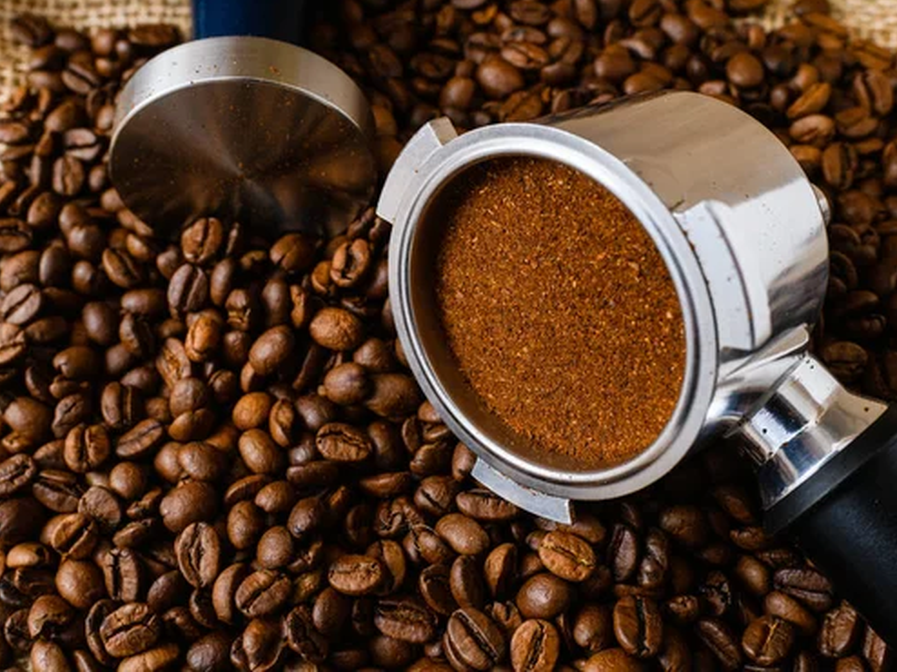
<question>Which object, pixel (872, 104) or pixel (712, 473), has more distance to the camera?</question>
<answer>pixel (872, 104)</answer>
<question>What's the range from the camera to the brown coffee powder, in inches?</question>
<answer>11.1 inches</answer>
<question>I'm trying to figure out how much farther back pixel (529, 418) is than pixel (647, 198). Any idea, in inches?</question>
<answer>1.7 inches</answer>
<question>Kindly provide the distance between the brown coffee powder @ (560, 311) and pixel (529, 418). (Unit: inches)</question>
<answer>0.9 inches</answer>
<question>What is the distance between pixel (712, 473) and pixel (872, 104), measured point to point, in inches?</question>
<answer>4.2 inches</answer>
